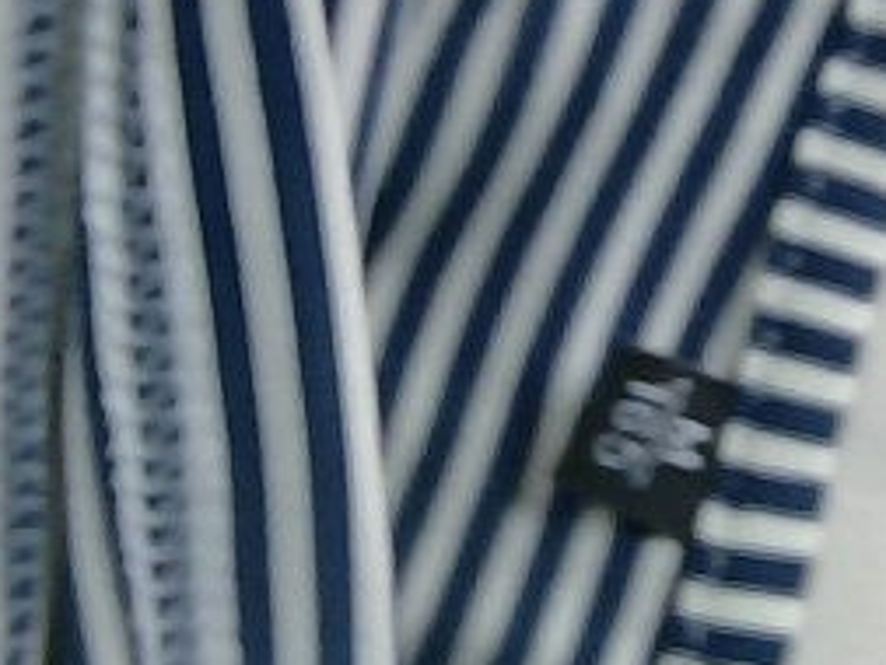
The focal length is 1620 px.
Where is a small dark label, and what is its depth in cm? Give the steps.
Pixel: (646, 446)
Edges: (619, 514), (680, 361)
Size in the image = √((680 − 619)² + (514 − 361)²) = 165 px
Actual size ≈ 1.4 cm
Distance = focal length × actual size / size in the image = 1620 × 1.4 / 165 = 13.7 cm
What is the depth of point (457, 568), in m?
0.140
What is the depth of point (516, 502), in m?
0.141
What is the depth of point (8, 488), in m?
0.124
